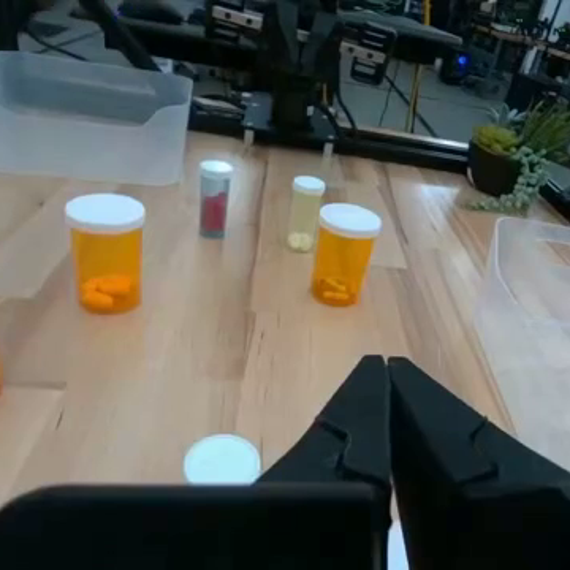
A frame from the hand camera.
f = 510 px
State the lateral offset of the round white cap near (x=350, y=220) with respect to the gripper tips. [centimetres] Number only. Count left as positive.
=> +0.5
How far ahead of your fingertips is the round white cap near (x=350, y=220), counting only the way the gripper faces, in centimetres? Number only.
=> 24.9
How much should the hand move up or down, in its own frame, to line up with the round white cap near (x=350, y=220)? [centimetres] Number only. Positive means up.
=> -2.6
